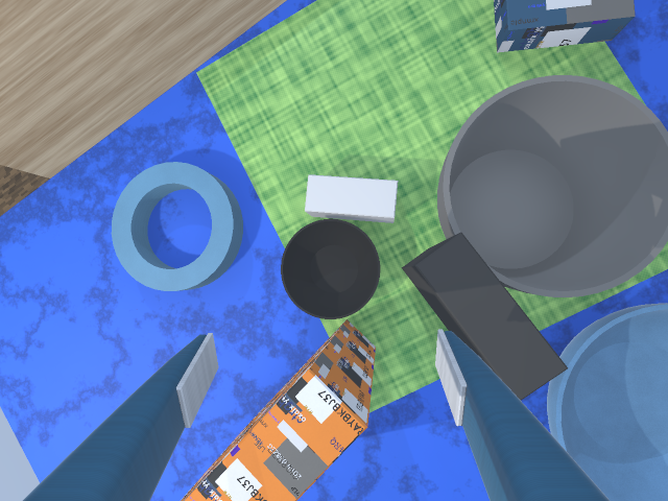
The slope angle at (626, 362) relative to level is 0 degrees.
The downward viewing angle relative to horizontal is 82 degrees.
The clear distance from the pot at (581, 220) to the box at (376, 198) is 1.2 inches.
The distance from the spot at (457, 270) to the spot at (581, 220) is 7.3 inches.
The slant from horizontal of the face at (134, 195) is 0 degrees.
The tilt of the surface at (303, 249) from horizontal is 53 degrees.
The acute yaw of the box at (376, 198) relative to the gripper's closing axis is 7 degrees.
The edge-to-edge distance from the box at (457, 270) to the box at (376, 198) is 1.4 inches.
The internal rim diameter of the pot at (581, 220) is 5.0 inches.
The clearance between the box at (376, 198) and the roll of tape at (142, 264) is 2.6 inches.
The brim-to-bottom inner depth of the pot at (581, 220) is 3.6 inches.
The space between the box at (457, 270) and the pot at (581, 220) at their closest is 0.2 inches.
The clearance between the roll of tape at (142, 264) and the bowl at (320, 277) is 1.9 inches.
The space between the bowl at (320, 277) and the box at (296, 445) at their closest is 0.2 inches.
